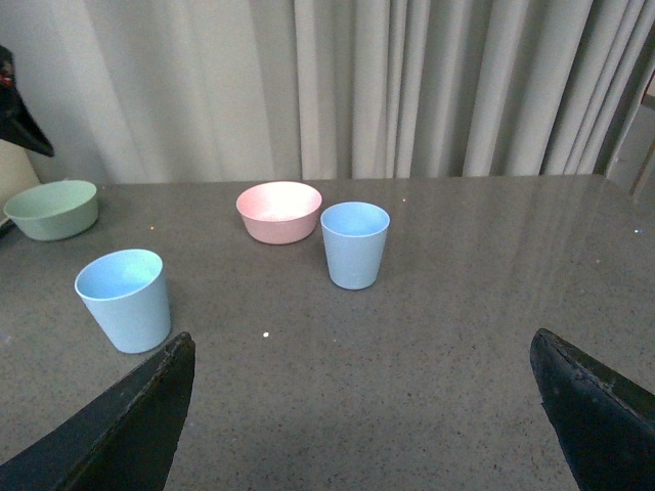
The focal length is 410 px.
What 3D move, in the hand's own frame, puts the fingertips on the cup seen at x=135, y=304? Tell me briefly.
Shift 17.9 cm left, 15.2 cm down and 21.1 cm forward.
